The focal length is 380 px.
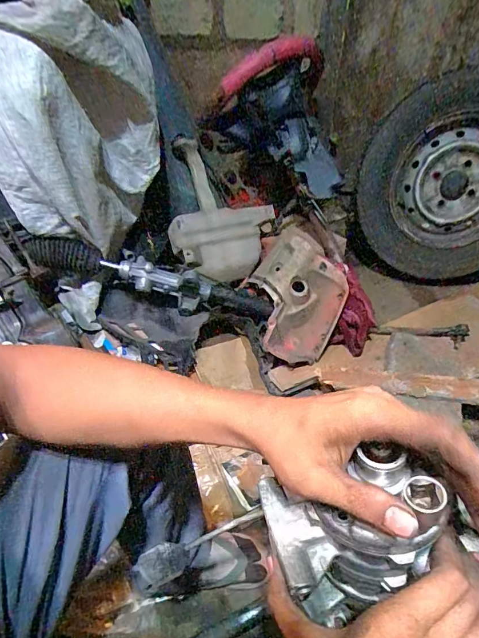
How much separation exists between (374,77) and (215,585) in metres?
1.327

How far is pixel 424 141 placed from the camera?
47.90 inches

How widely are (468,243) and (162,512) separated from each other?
1237mm

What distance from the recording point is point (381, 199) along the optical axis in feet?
4.257

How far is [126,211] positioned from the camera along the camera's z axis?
981 mm

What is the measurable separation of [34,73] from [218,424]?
715 mm

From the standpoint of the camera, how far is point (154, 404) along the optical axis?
28.8 centimetres

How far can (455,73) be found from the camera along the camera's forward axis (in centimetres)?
116.9

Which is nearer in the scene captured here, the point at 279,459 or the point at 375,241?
the point at 279,459

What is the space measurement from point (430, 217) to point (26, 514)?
1.321 m

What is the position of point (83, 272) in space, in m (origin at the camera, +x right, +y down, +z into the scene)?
(-0.391, -0.103, 0.970)

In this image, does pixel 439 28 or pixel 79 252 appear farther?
pixel 439 28

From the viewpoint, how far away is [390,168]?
4.172 ft

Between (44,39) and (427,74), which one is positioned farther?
(427,74)

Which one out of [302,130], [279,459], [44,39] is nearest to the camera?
[279,459]

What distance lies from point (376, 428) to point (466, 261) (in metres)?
1.262

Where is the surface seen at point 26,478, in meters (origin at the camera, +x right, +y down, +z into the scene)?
(-0.210, 0.158, 0.346)

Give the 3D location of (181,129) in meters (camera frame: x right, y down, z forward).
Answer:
(-0.148, -0.451, 1.037)

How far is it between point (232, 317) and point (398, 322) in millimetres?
495

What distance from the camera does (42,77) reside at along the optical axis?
27.80 inches

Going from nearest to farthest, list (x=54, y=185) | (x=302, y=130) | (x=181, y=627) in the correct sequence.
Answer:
1. (x=181, y=627)
2. (x=54, y=185)
3. (x=302, y=130)

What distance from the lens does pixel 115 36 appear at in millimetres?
722

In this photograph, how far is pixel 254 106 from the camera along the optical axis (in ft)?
3.408
